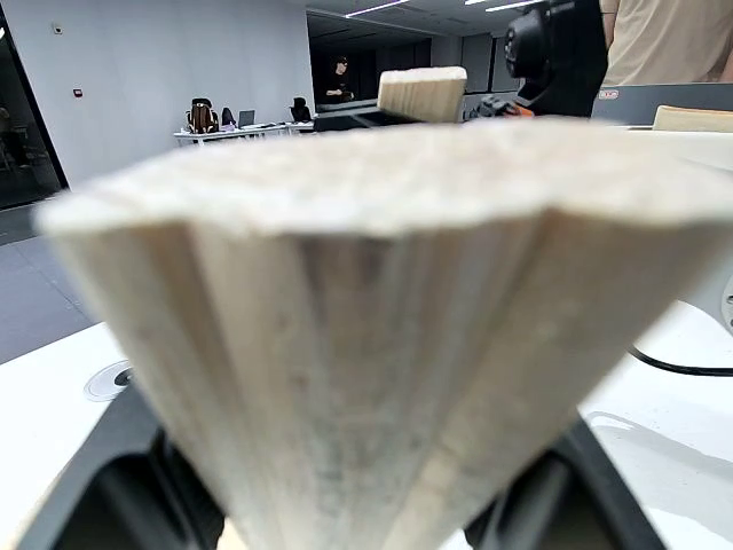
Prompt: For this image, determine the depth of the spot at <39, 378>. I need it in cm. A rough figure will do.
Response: 35

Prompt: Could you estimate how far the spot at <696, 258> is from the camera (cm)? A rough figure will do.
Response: 4

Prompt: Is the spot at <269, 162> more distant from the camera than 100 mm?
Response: No

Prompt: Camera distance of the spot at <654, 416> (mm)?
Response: 283

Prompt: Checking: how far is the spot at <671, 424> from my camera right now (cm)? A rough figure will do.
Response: 27

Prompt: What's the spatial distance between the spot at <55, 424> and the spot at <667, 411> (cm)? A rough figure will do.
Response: 52

